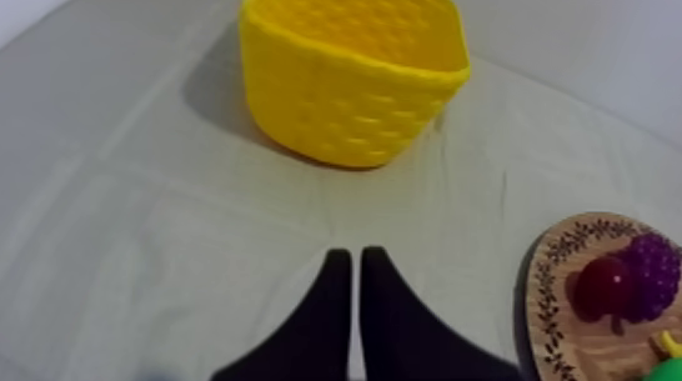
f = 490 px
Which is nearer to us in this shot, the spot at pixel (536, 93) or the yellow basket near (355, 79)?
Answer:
The nearer one is the yellow basket near (355, 79).
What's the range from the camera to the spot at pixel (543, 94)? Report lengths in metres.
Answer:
I'd estimate 0.670 metres.
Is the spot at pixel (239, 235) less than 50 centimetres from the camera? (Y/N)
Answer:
Y.
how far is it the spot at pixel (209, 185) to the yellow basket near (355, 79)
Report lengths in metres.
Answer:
Roughly 0.141 metres.
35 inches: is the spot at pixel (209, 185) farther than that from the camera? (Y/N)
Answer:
N.
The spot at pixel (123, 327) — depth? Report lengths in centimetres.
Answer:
That's 27.0 centimetres.
